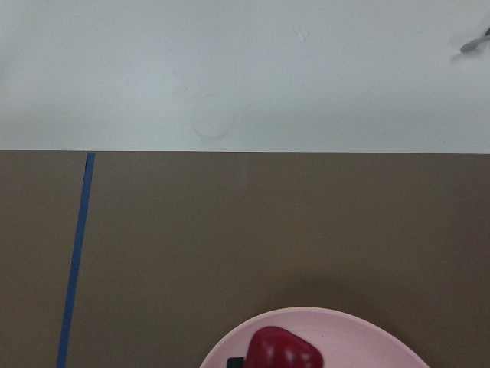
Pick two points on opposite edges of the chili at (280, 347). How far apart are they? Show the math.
True size ~ 4.8 cm
Endpoints: (249, 347), (313, 347)
Size in the image = 313 - 249 = 64 px
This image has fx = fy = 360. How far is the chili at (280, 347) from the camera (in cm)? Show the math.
Distance = focal length * true size / size in the image = 360 * 4.8 / 64 = 27.0 cm
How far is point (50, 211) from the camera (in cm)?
37.9
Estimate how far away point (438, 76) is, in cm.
37.7
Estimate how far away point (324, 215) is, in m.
0.29
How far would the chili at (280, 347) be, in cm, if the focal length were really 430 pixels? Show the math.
Distance = focal length * true size / size in the image = 430 * 4.8 / 64 = 32.2 cm
